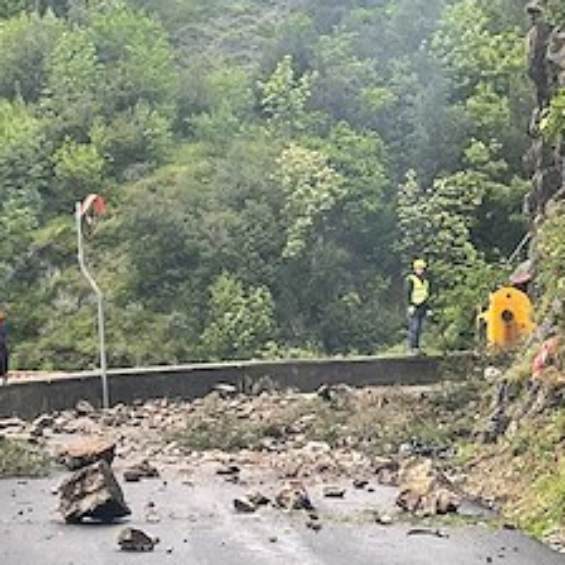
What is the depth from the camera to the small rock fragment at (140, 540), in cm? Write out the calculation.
Edge pixels: (117, 539), (158, 542)
Real span across the view ≈ 29.9 cm
Span in pixels = sqrt((158 - 117)^2 + (542 - 539)^2) = 41 px
Focal length ≈ 1620 px
Depth = focal length * real span / span in pixels = 1620 * 29.9 / 41 = 1181.4 cm
